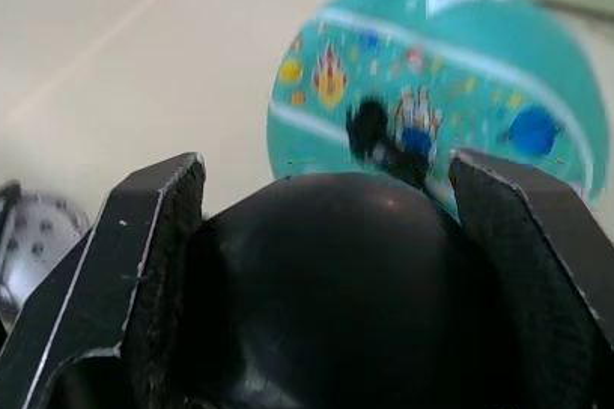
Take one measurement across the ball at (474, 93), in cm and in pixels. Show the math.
Real size ≈ 15.7 cm
Endpoints: (285, 56), (605, 119)
Size in pixels = sqrt((605 - 285)^2 + (119 - 56)^2) = 326 px
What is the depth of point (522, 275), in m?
0.070
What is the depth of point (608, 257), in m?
0.062
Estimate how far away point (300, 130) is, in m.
0.297
